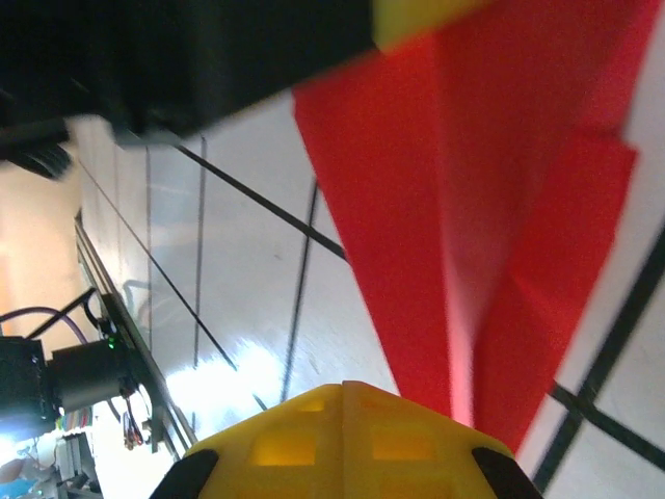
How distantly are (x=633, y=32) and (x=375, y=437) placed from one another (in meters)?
0.083

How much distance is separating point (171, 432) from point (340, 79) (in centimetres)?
32.8

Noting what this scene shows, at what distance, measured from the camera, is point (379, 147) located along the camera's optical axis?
0.395 feet

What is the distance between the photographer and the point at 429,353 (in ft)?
0.382

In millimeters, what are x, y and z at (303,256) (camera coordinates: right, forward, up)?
(-11, 159, -1)

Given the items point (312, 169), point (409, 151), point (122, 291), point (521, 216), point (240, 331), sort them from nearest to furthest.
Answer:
point (521, 216)
point (409, 151)
point (312, 169)
point (240, 331)
point (122, 291)

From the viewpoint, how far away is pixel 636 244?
0.245 feet

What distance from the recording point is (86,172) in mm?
502

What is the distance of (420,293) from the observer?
11.6 centimetres

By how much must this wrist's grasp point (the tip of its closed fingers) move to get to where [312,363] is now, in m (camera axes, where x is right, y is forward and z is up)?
(-0.010, 0.071, -0.009)

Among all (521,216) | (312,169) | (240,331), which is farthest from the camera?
(240,331)

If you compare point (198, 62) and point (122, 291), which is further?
point (122, 291)

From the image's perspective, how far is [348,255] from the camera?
0.138 metres

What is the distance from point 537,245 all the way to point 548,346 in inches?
0.88

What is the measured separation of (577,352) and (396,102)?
0.250 ft

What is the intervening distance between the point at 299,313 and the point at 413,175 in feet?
0.258

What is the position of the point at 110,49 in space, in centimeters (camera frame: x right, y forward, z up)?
(-4.0, 7.4, 3.7)

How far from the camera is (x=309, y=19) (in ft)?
0.221

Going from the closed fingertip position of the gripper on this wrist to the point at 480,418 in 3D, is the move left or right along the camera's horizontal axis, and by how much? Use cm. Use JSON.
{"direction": "right", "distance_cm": 3.6}

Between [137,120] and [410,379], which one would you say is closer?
[137,120]

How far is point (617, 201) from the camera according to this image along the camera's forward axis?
7.6 cm

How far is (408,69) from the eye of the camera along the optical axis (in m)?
0.108

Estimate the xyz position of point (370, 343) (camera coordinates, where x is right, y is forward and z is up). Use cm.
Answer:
(1.3, 13.6, -3.0)

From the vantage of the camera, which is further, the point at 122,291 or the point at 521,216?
the point at 122,291

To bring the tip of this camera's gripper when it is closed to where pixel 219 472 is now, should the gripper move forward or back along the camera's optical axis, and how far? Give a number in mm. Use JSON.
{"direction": "back", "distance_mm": 34}

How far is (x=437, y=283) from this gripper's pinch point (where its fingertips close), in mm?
41

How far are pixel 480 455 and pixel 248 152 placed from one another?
0.504ft
